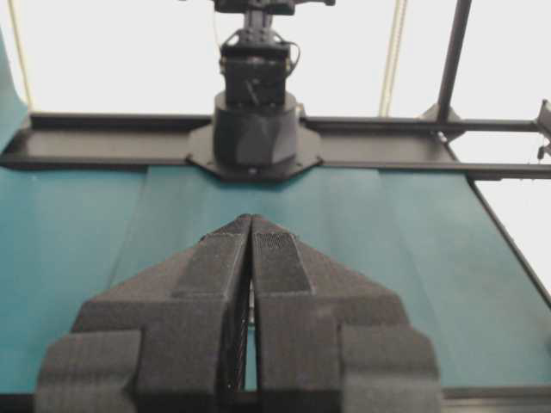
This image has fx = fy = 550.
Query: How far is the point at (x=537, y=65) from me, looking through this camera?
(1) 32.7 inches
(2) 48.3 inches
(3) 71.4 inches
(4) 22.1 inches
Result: 1
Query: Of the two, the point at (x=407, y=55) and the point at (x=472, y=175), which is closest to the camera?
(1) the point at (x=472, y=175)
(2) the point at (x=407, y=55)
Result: 1
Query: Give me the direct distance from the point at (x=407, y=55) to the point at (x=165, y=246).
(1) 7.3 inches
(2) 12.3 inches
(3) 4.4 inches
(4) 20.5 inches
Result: 4
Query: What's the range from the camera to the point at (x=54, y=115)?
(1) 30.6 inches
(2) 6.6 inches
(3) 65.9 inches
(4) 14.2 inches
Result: 1
